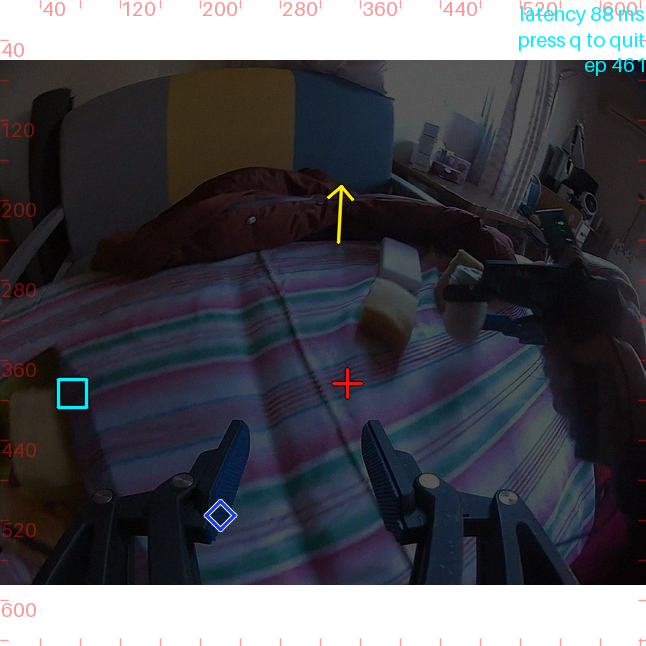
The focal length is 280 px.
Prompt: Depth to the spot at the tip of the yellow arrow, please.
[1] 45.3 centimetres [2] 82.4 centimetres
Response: [2] 82.4 centimetres

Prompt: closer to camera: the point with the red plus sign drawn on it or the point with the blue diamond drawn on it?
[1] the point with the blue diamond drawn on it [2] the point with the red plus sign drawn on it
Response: [1] the point with the blue diamond drawn on it

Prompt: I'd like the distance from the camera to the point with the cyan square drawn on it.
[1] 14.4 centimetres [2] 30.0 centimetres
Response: [1] 14.4 centimetres

